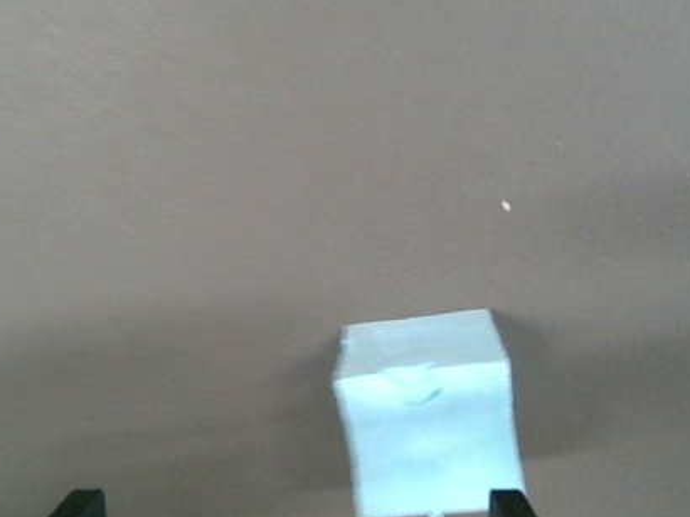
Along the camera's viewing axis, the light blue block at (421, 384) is 23cm out.
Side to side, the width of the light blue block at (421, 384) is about 6cm.
